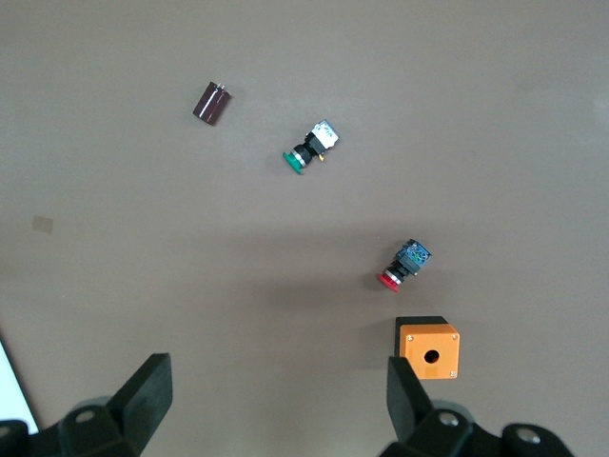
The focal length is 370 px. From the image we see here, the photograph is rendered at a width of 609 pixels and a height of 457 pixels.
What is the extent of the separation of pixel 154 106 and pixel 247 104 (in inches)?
5.28

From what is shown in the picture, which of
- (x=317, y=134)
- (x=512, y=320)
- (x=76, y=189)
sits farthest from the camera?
(x=512, y=320)

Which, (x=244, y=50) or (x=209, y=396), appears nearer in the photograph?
(x=244, y=50)

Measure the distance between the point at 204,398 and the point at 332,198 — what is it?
0.391 meters

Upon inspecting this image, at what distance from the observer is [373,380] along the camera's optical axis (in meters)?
0.601

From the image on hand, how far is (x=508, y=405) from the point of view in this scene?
60.9cm

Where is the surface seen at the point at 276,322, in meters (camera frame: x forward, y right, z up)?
(0.583, -0.048, -0.146)

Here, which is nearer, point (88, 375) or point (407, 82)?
point (407, 82)

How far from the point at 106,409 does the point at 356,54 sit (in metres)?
0.519

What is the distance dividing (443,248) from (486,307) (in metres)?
0.122

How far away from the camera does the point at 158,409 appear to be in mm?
137

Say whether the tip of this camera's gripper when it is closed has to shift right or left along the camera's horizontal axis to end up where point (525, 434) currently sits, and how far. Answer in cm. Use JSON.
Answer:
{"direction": "right", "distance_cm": 6.8}

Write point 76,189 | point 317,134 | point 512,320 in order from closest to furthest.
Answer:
point 317,134 < point 76,189 < point 512,320

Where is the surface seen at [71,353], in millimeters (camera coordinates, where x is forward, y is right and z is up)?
(592, -382, -201)

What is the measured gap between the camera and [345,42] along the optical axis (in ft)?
1.675

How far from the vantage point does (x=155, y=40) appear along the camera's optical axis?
1.672 feet

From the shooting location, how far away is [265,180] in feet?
1.786

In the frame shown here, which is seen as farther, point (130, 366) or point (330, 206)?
point (130, 366)

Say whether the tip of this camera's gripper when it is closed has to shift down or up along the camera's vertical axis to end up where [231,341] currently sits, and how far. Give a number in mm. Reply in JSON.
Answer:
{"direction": "down", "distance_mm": 118}

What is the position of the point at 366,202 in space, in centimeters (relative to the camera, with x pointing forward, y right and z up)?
(55.0, 8.9, 4.1)

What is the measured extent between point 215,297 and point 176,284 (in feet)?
0.209

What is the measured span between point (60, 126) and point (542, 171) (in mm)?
712

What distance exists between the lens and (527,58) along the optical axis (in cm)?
51.5

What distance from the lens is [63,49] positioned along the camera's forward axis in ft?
1.679

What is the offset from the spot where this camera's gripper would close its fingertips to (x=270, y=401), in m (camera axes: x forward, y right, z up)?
(0.443, -0.049, -0.224)

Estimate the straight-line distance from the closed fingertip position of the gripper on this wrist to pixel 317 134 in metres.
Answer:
0.394

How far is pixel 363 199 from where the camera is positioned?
549 mm
